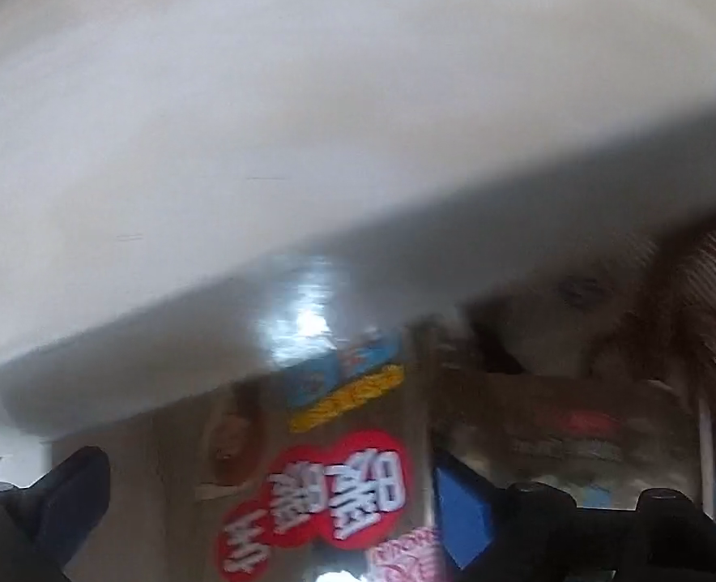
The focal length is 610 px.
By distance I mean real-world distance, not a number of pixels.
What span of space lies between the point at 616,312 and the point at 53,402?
0.622ft

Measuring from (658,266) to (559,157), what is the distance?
14.1cm

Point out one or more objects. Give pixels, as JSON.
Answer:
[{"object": "foil snack packet", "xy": [312, 502]}]

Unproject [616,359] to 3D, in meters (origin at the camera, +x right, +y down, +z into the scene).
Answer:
(0.092, 0.023, 0.198)

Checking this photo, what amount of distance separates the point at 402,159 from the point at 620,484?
121 mm

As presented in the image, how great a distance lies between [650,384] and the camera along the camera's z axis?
0.180 meters

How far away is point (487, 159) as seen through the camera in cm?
10.5

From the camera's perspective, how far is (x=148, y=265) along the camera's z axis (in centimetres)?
11.4

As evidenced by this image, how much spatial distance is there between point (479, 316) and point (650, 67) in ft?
0.411

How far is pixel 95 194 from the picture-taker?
5.12 inches

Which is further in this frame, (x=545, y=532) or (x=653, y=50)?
(x=653, y=50)

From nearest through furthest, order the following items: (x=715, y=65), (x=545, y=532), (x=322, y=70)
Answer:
1. (x=545, y=532)
2. (x=715, y=65)
3. (x=322, y=70)

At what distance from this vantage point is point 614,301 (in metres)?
0.215

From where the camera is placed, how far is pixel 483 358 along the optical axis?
0.203 meters

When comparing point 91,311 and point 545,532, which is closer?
point 545,532

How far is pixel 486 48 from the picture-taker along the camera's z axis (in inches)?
4.72

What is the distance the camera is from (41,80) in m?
0.167

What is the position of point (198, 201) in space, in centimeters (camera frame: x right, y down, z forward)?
(-3.2, -1.8, 11.9)
